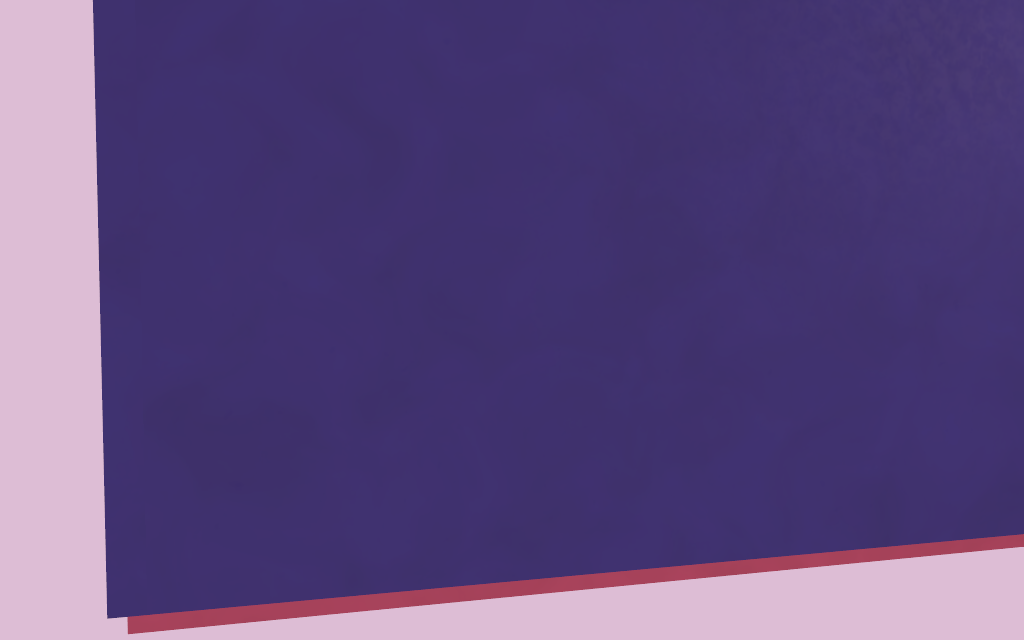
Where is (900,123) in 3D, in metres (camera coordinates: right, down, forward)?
(1.370, -0.693, 1.988)

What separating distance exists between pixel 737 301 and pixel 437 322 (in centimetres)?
100.4

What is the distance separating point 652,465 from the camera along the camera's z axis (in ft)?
6.111

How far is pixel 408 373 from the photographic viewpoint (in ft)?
5.546

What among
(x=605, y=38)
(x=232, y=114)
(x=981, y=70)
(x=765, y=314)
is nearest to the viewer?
(x=232, y=114)

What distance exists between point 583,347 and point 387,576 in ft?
3.022

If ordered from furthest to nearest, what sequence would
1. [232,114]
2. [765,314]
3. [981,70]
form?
[981,70], [765,314], [232,114]

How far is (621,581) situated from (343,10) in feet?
6.407

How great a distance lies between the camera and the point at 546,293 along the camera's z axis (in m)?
1.763

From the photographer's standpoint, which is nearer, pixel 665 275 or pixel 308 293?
pixel 308 293

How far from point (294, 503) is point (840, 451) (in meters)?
1.839

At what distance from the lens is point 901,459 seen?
2058 mm

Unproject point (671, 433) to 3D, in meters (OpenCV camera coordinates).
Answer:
(0.529, 0.377, 1.871)

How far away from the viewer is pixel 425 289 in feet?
5.539

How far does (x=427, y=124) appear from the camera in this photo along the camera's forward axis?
1.666 m

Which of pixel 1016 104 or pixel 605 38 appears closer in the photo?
pixel 605 38

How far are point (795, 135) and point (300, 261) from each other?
165.7 centimetres

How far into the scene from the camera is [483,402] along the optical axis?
1740 millimetres

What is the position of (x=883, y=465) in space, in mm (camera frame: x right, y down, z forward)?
(1346, 527, 2043)

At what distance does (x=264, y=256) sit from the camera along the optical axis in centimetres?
159.5

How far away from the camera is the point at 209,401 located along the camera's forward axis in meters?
1.585

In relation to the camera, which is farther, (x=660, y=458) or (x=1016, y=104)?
(x=1016, y=104)

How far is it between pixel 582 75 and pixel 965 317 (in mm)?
1672
